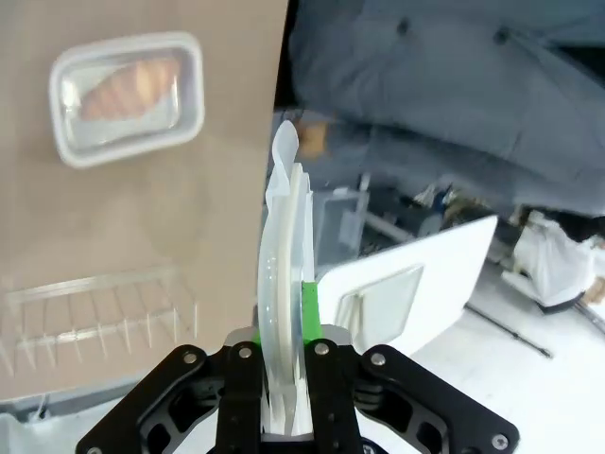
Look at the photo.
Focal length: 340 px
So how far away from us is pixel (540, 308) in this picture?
roughly 2.7 m
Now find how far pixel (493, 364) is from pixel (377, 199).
roughly 1.5 m
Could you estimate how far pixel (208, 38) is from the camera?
roughly 0.4 m
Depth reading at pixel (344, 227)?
roughly 2.0 m
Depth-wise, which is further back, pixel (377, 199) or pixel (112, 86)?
pixel (377, 199)
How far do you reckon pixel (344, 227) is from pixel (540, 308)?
roughly 2.3 m
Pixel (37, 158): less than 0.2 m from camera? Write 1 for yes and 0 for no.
0
